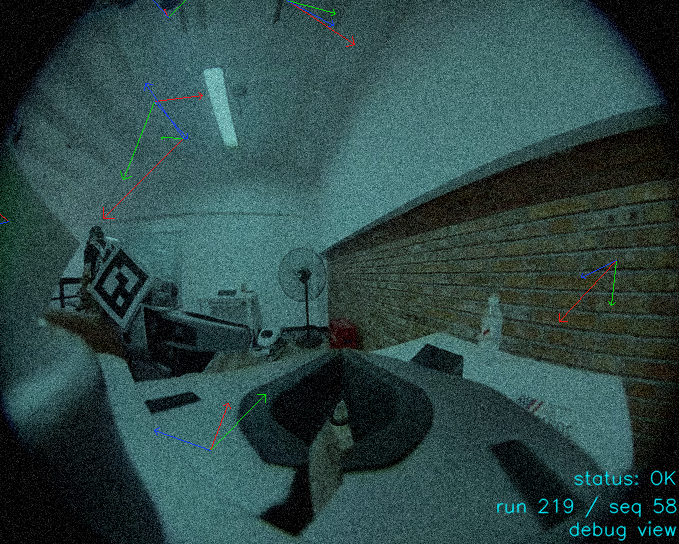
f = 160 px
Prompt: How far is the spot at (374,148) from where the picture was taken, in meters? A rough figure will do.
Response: I'd say 1.0 m.

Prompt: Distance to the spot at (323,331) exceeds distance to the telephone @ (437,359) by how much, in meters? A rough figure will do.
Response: Looks like 2.6 m.

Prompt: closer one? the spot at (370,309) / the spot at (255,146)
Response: It looks like the spot at (370,309) is nearer.

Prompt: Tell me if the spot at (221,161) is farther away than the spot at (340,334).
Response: yep

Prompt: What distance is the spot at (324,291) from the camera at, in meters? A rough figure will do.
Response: It's about 2.9 m away.

